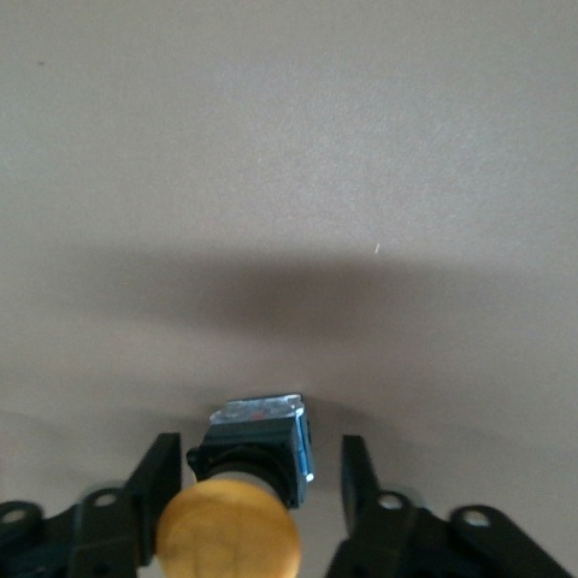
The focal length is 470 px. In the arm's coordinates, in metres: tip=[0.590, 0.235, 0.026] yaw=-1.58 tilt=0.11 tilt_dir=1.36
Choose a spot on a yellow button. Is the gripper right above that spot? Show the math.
Yellow button: at (223, 529)
Where the gripper would land: (263, 460)
Error right in the image ≈ -0.002 m
Error up in the image ≈ 0.005 m, after correcting for the viewing angle (in raw pixels, the point is below the landing spot)
Image right, in the arm's axes = (cos(yaw), sin(yaw)) = (cos(-1.58), sin(-1.58)) = (-0.009, -1.000)
Image up, in the arm's axes = (-sin(yaw), cos(yaw)) = (1.000, -0.009)
Move = error right * image right + error up * image up = -0.002 * (-0.009, -1.000) + 0.005 * (1.000, -0.009) = (0.005, 0.002) m
New position = tip + move = (0.590, 0.235) + (0.005, 0.002) = (0.595, 0.237) m
Distance to move = sqrt(0.005^2 + 0.002^2) = 0.005 m
Lined up (within 0.02 m)? 0.005 < 0.02, so yes
